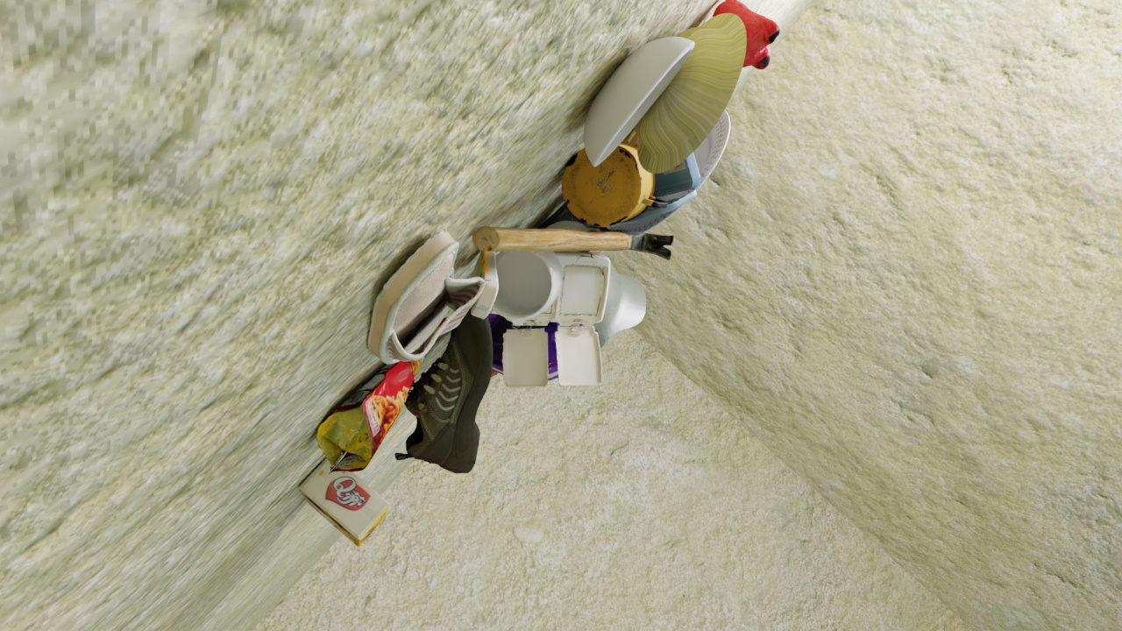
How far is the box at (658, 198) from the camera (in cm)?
108.2
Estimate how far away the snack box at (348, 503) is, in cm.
116.2
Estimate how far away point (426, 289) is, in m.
0.707
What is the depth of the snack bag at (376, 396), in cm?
93.6
